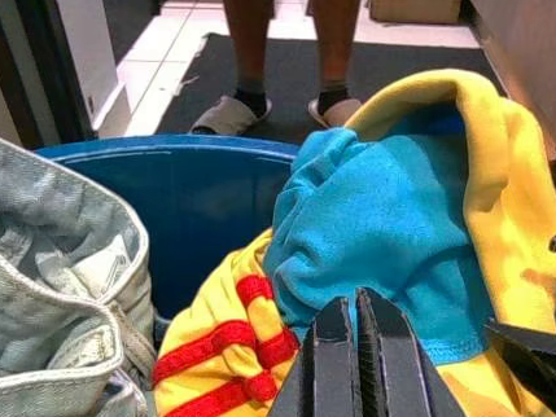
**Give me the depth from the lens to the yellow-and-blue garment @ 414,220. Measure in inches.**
Maybe 7.8 inches.

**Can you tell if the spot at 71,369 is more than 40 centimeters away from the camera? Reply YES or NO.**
NO

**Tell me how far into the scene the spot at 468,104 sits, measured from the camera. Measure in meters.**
0.181 meters from the camera.

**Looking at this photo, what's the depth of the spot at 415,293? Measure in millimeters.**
Close to 205 millimeters.

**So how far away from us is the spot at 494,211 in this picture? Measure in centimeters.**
About 19.0 centimeters.

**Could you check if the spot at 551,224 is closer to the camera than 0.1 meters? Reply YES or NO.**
NO

